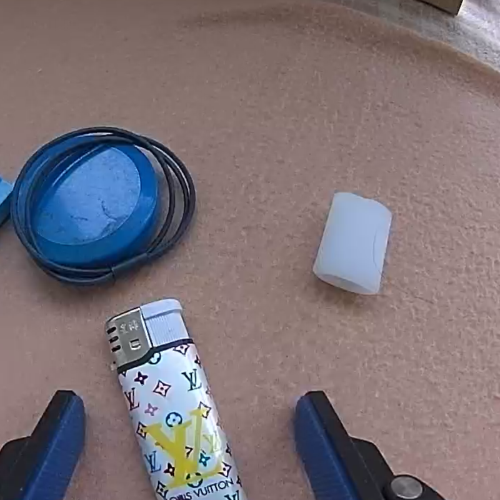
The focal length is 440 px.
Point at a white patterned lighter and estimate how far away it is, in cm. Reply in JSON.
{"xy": [183, 446], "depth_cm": 11.0}
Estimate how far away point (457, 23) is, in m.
0.195
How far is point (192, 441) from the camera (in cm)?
11.1
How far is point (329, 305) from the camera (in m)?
0.134
